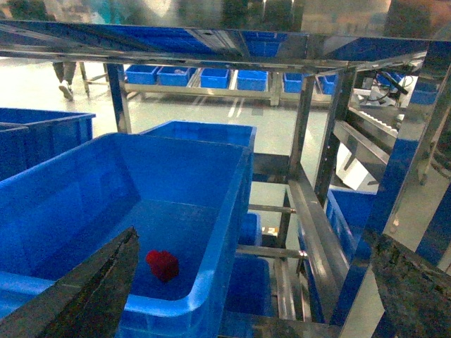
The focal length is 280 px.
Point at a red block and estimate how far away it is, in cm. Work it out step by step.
Pixel: (163, 265)
Edge pixels: (150, 251), (175, 276)
Size in the image = sqrt((175 - 150)^2 + (276 - 251)^2) = 35 px
Actual size: about 5.9 cm
Depth = focal length * actual size / size in the image = 280 * 5.9 / 35 = 47.2 cm
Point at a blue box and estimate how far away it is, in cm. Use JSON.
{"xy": [232, 212], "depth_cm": 37.9}
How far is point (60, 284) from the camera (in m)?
0.07
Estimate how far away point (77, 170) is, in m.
0.54
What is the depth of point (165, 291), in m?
0.44
